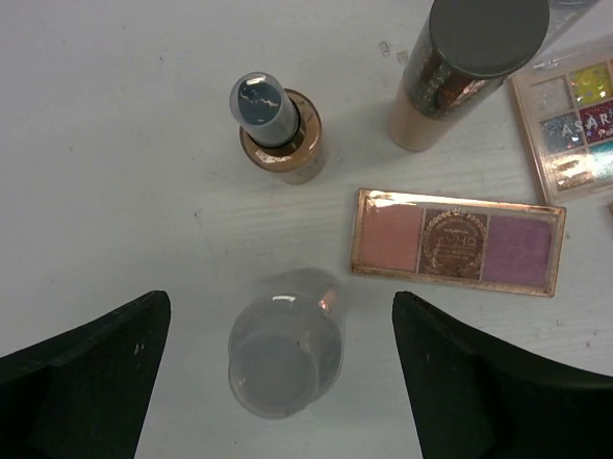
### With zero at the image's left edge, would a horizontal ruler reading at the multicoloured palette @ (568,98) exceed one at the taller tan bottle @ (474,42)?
yes

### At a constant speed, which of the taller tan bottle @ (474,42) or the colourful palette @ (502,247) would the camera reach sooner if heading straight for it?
the taller tan bottle

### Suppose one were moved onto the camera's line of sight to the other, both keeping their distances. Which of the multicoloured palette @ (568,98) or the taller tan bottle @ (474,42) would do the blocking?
the taller tan bottle

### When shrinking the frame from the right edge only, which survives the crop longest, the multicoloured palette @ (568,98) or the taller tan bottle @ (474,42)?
the taller tan bottle

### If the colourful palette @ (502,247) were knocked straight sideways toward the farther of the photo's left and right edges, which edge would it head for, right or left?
left

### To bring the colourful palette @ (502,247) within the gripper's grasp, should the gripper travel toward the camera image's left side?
no

